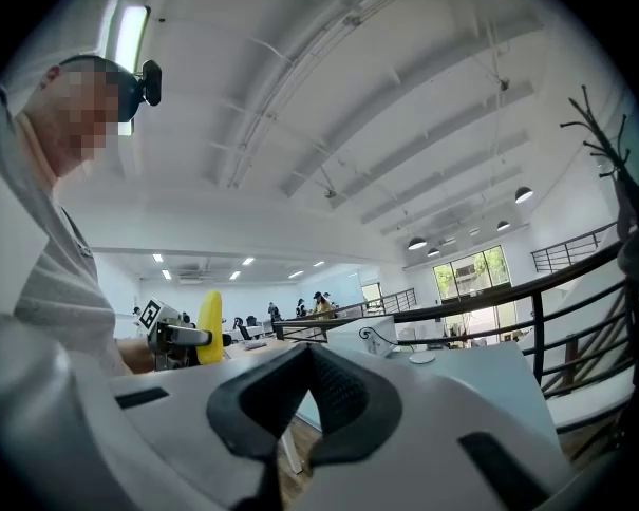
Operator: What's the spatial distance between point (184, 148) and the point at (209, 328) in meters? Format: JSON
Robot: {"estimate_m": 2.7}
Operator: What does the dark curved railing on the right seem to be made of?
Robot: It seems to be made mostly of dark painted metal.
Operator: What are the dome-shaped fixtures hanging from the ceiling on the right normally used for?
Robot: Lighting the room
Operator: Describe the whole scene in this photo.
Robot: A fisheye view from a gripper shows a large, bright indoor space with a white ceiling and a dark curved railing on the right. On the left, a person in a light grey top, with a device strapped to their head, is beside a yellow object and a device carrying a black-and-white marker. Other people are visible in the background near desks.
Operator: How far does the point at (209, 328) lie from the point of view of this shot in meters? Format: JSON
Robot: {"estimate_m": 0.2}
